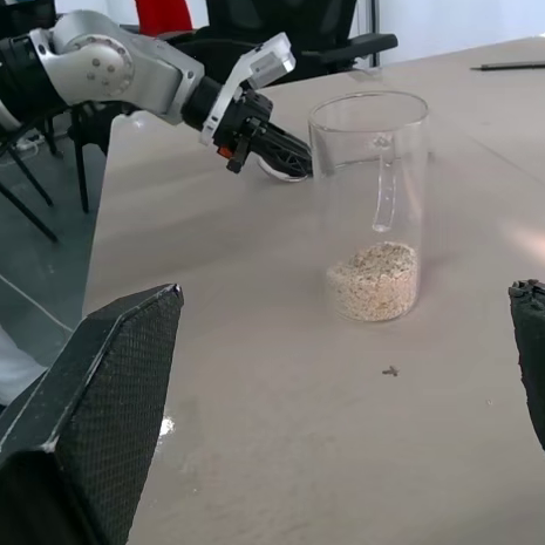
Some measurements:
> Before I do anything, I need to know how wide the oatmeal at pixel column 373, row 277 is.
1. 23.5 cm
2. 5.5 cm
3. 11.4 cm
2.
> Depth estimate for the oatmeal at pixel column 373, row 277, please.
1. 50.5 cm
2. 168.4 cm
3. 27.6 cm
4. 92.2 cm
3.
